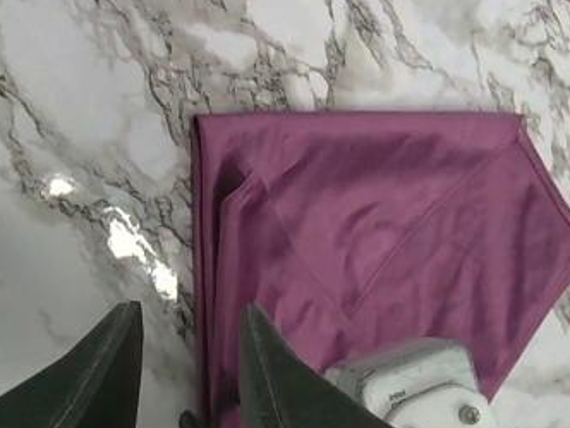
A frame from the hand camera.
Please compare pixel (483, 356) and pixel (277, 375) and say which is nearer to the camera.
Pixel (277, 375)
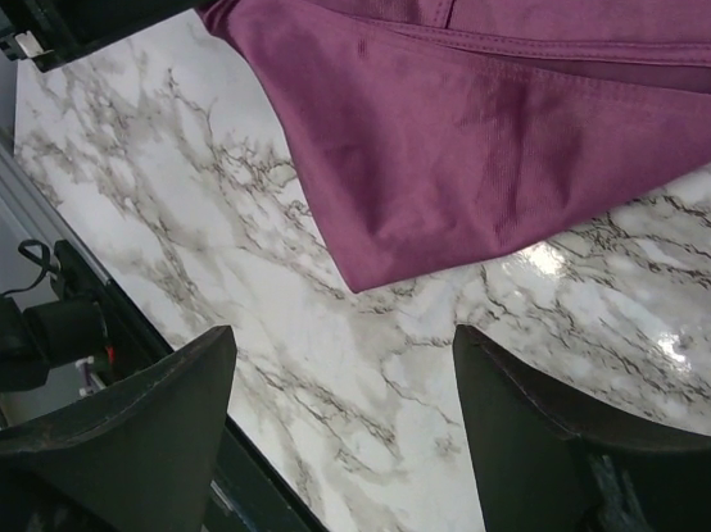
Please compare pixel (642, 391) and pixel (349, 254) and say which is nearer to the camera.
Pixel (642, 391)
